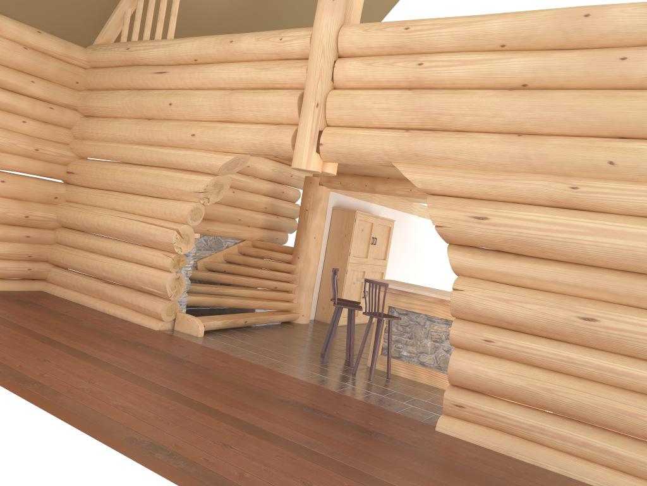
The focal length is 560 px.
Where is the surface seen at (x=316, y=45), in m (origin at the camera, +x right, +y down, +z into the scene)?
(-0.08, -2.48, 7.07)

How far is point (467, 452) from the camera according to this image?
17.6ft

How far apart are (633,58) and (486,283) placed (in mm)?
2533

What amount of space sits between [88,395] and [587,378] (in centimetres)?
467

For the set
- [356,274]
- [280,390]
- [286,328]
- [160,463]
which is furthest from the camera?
[356,274]

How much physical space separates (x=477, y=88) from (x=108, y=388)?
497 cm

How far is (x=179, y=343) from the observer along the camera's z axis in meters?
7.76

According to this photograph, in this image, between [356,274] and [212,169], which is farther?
[356,274]

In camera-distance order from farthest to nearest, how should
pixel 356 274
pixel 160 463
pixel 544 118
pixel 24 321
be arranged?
pixel 356 274 → pixel 24 321 → pixel 544 118 → pixel 160 463

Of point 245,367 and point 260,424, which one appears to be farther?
point 245,367

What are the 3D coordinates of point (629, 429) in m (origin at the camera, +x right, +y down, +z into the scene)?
(2.73, 1.66, 4.99)

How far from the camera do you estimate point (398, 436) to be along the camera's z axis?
5461 mm

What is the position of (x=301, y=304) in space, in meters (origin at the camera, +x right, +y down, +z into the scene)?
(-0.44, 1.21, 11.10)

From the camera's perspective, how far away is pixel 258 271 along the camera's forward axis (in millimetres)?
10930

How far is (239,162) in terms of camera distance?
26.2 feet

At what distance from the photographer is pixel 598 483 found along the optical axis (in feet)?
16.4

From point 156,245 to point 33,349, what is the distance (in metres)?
2.62

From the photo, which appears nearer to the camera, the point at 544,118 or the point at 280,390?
the point at 544,118

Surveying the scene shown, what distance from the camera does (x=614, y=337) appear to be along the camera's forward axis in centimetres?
509

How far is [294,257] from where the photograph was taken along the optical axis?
11.2 metres

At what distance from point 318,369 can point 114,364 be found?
2639 mm

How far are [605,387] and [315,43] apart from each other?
5071 mm

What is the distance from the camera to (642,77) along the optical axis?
5.24 m
